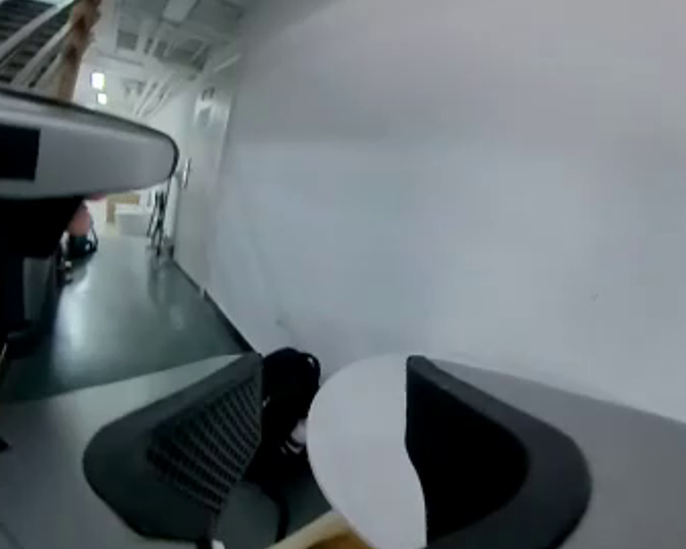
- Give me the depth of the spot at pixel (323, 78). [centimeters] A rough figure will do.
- Approximately 116 centimeters.
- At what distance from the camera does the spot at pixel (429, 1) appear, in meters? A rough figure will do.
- Roughly 0.74 meters.
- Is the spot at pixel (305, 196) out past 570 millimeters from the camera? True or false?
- true
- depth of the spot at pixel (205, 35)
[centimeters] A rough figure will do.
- 214 centimeters or so.
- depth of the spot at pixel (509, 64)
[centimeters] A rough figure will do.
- The camera is 59 centimeters from the spot at pixel (509, 64).
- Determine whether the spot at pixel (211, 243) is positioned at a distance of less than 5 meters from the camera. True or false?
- true
